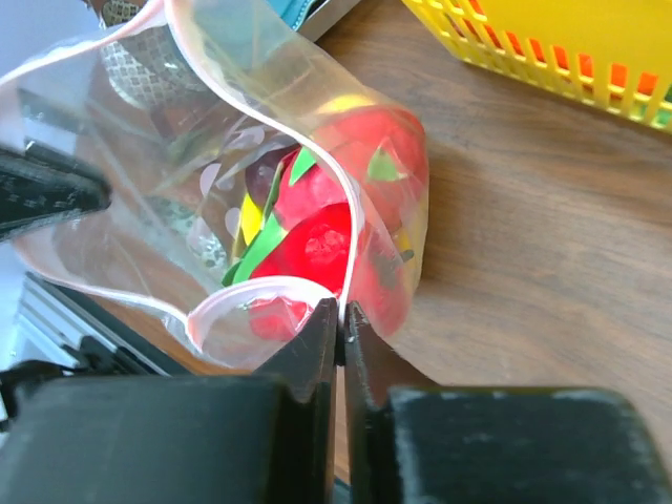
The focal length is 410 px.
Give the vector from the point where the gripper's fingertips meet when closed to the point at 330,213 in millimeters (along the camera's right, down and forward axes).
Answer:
(-7, -45, 98)

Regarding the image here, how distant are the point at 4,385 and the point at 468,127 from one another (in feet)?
1.73

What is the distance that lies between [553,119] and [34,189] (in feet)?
1.12

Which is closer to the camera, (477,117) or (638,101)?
(638,101)

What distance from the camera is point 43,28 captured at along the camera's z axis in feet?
1.88

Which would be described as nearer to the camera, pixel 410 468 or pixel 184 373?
pixel 410 468

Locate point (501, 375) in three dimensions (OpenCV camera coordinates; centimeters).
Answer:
(12.8, 9.5, 33.6)

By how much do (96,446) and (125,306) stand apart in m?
0.61

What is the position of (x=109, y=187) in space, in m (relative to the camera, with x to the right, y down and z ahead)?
(-0.102, -0.031, 0.178)

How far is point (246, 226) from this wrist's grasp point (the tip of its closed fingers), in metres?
0.18

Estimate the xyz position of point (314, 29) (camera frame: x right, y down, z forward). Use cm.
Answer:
(-2.8, -21.2, 38.0)

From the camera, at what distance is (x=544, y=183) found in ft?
1.07

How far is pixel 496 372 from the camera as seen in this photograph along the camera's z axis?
0.34m

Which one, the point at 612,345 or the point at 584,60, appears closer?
the point at 584,60

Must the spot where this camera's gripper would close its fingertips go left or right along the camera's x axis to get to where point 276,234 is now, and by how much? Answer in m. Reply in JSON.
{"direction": "left", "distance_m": 0.042}

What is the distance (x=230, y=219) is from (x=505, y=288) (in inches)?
8.84

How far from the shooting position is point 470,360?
0.35m

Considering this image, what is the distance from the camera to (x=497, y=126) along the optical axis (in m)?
0.34

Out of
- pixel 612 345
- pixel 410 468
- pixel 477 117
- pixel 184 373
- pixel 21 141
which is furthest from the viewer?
pixel 184 373

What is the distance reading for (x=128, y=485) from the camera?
2.9cm

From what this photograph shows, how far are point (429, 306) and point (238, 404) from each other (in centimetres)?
34.5

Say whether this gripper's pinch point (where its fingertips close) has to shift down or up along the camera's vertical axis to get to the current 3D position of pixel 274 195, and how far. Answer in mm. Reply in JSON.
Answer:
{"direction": "up", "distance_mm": 63}

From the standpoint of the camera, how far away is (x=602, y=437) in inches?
1.21

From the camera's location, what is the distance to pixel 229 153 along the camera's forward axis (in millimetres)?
291

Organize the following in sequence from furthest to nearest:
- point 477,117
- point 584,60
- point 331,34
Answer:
point 331,34 → point 477,117 → point 584,60

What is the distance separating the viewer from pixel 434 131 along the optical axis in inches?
14.53

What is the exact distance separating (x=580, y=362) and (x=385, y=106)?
9.34 inches
